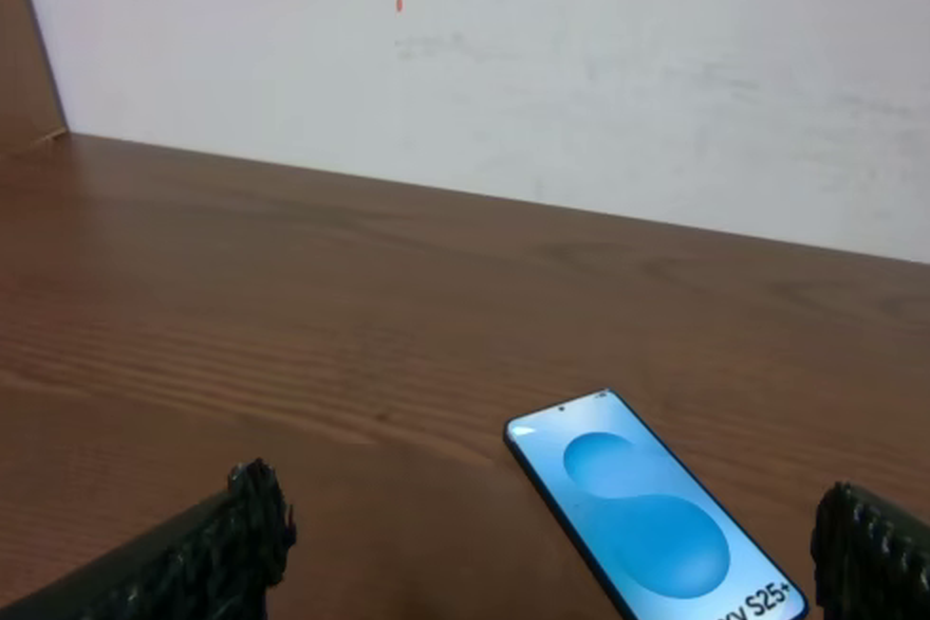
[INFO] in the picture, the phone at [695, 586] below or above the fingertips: Below.
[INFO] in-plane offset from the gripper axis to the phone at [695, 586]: Right 6.2 centimeters / down 15.5 centimeters.
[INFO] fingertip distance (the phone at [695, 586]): 20.1 centimeters.
